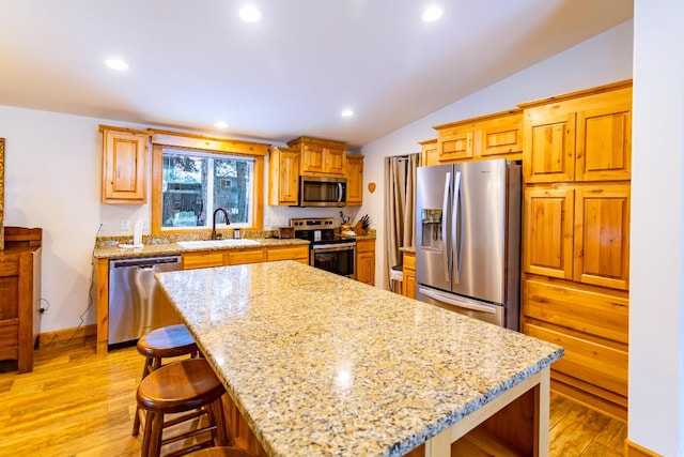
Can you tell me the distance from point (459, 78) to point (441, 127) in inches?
18.6

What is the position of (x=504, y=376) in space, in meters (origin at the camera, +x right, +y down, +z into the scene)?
(0.42, 0.38, 0.90)

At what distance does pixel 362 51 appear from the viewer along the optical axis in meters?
2.68

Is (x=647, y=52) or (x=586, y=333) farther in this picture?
(x=586, y=333)

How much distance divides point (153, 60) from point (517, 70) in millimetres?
3107

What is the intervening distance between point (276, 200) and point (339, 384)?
3715mm

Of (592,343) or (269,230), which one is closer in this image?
(592,343)

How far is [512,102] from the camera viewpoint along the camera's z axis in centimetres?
334

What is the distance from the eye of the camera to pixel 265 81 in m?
2.98

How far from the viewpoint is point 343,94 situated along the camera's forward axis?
11.1 feet

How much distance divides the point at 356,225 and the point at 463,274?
2496mm

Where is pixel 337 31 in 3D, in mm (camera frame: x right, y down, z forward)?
(-33, -1367, 2404)

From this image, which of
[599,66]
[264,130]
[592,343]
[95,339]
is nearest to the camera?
[592,343]

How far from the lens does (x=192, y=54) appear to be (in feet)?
8.12

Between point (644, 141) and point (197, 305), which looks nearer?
point (197, 305)

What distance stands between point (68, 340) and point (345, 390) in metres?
3.75

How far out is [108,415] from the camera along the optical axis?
219 cm

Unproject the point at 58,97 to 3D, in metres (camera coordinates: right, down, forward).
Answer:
(-2.43, -1.12, 2.96)

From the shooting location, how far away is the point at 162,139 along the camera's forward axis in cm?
373

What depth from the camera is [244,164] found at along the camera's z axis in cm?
450

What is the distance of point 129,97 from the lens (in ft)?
9.93

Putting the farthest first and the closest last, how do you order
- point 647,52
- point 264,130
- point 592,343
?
point 264,130
point 592,343
point 647,52

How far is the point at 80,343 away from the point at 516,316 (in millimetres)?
3952
